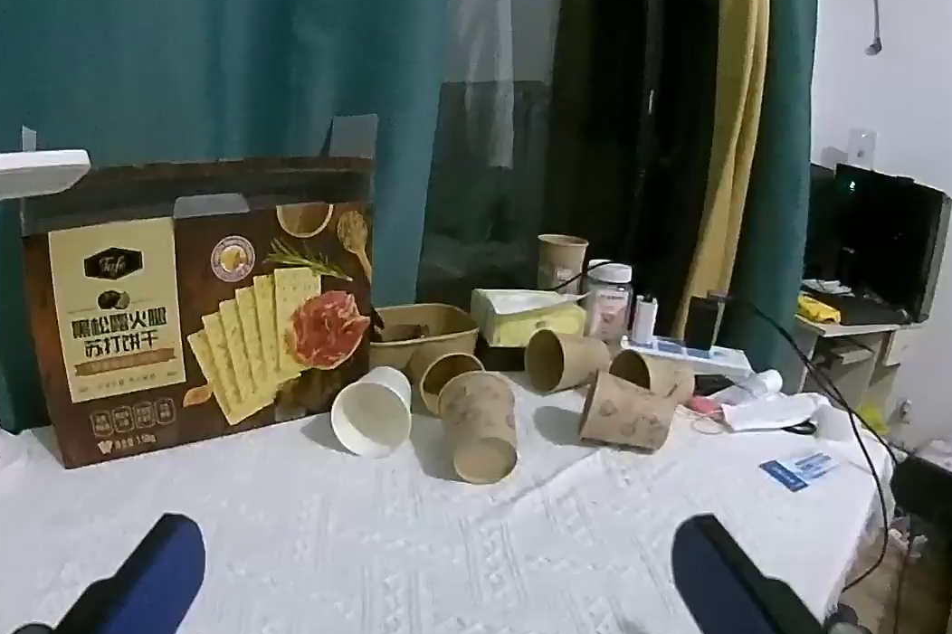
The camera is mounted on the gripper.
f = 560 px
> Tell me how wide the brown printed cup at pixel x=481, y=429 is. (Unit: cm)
6.1
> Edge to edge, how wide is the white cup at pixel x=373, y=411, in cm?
7.6
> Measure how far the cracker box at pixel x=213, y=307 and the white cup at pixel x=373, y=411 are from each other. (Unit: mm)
175
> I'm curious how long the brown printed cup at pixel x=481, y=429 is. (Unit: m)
0.102
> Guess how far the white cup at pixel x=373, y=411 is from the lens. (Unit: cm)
50.7
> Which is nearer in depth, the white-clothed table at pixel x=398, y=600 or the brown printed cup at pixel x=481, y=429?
white-clothed table
